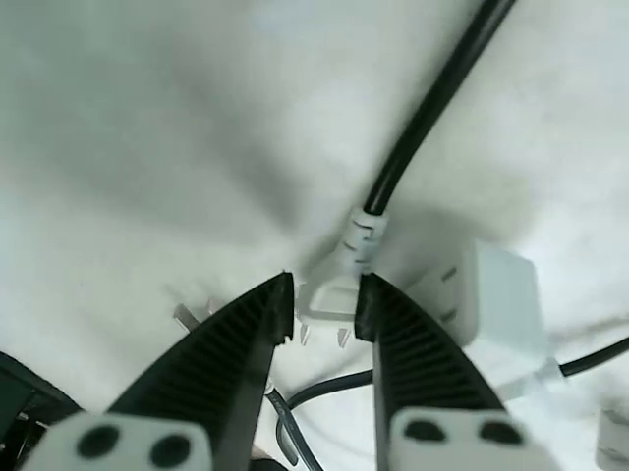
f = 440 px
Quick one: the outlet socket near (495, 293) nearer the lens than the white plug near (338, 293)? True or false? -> true
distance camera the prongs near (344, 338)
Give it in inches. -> about 6.0 inches
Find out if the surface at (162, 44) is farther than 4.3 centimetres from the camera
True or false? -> true
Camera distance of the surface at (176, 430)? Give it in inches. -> about 2.8 inches
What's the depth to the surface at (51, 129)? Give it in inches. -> about 4.3 inches
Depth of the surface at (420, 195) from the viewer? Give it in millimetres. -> about 110 millimetres
